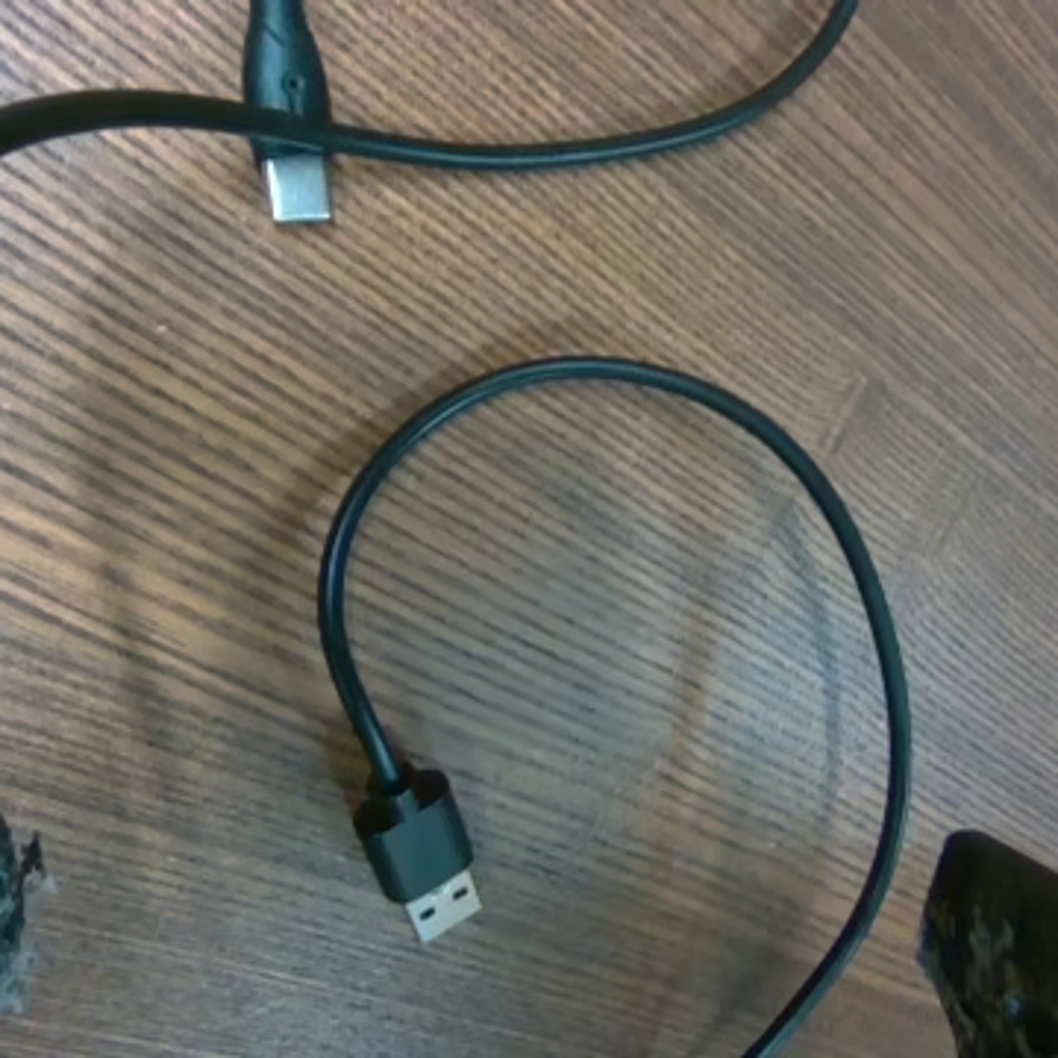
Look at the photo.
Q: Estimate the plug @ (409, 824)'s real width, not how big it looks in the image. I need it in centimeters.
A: Roughly 1.5 centimeters
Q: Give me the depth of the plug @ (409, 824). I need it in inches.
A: Roughly 5.6 inches
